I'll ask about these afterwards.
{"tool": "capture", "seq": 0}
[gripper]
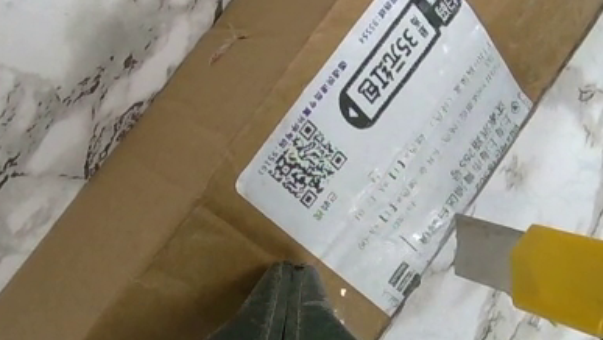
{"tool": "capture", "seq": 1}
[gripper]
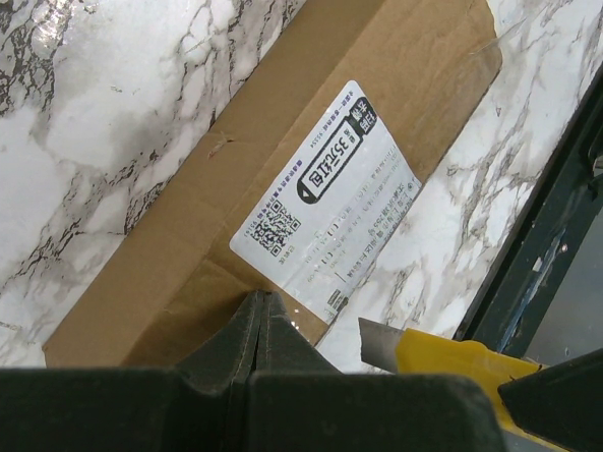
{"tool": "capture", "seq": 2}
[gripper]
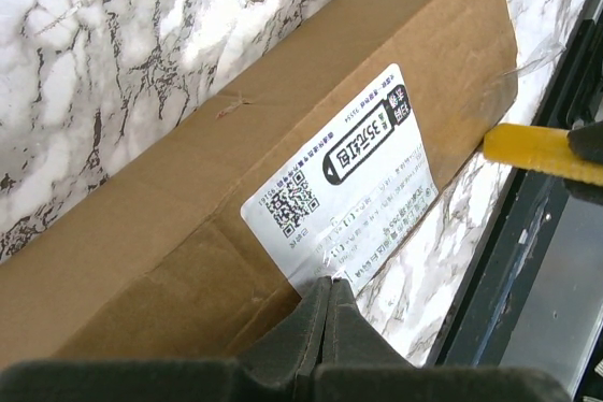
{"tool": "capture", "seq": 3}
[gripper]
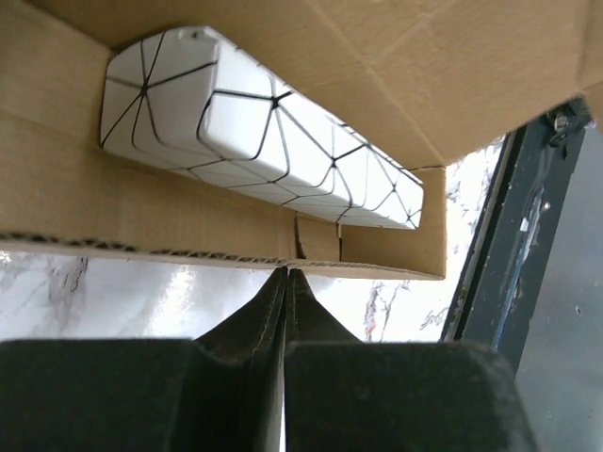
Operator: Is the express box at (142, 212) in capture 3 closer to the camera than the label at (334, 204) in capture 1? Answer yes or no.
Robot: Yes.
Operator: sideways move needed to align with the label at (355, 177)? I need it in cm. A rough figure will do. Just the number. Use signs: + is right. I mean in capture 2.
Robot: 1
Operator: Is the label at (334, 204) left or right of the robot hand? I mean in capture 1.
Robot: right
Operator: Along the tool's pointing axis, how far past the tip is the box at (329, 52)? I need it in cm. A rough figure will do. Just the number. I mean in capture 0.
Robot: 3
